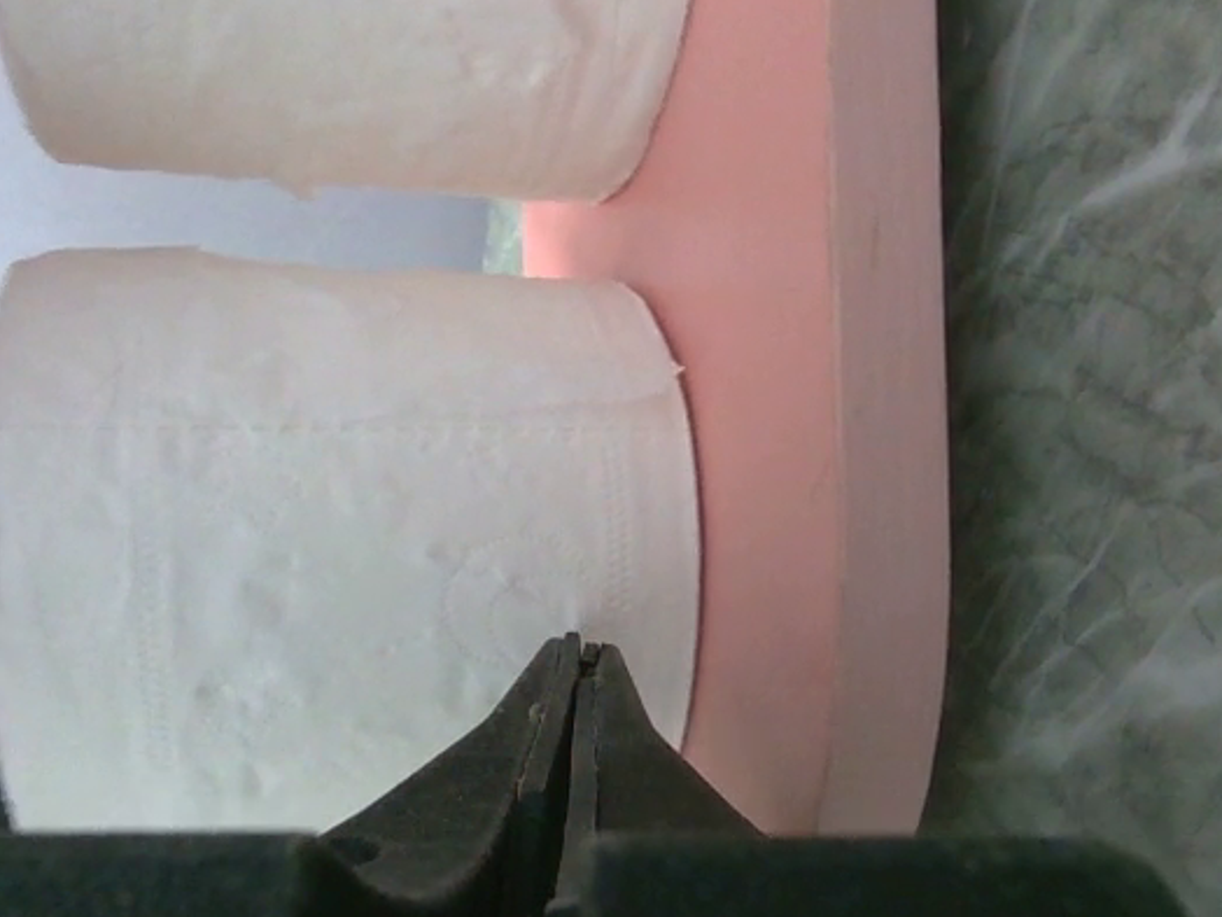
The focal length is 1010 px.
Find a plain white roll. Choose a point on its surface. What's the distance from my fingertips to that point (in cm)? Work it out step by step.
Where the fingertips would meet: at (580, 659), depth: about 14.9 cm
Plain white roll: at (453, 82), depth: about 16.1 cm
Ahead = object depth - fingertip depth = 16.1 - 14.9 = 1.2 cm
Right of the fingertips: about -2.1 cm
Down from the fingertips: about -9.0 cm
Total distance = sqrt(ahead^2 + right^2 + down^2) = sqrt(1.2^2 + (-2.1)^2 + (-9.0)^2) = 9.3 cm
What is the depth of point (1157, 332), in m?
0.109
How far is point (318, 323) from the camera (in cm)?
15.3
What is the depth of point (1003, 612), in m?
0.136
